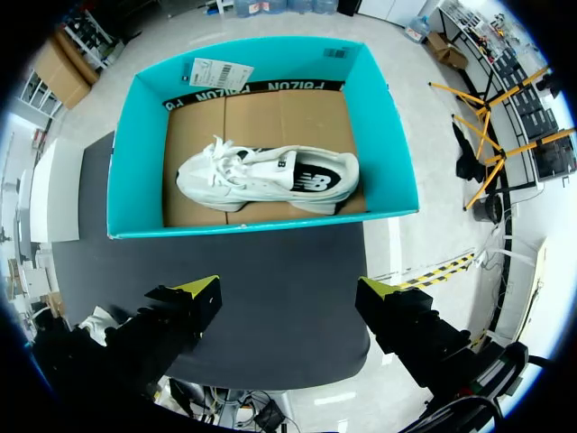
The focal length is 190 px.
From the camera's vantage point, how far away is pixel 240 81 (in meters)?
0.296

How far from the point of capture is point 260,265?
1.076ft

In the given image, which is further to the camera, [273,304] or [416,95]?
[416,95]

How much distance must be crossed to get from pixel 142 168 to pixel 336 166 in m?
0.327

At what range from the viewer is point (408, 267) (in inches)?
43.96

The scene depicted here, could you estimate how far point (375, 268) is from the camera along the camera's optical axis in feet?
3.634

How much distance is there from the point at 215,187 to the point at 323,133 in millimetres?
224

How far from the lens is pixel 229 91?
32.1 cm

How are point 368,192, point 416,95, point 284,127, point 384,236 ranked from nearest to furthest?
point 368,192, point 284,127, point 384,236, point 416,95

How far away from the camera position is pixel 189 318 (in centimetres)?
6.5

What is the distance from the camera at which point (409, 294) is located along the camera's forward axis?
0.228 ft

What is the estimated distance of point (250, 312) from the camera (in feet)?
1.055

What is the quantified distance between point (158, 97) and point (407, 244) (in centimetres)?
145.7

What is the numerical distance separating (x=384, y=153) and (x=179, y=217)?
36.8 centimetres

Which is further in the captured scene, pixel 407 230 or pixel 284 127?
pixel 407 230

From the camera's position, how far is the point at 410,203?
0.198 metres

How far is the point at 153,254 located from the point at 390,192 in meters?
0.452

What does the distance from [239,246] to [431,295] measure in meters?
1.568

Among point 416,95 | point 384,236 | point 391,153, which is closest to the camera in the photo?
point 391,153

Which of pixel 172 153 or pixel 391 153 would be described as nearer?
pixel 391 153

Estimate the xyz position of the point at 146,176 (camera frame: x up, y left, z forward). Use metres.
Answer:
(0.065, 0.257, 0.266)

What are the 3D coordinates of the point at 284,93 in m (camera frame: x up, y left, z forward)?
(0.250, 0.012, 0.344)

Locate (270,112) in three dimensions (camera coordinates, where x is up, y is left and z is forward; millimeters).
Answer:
(200, 38, 341)
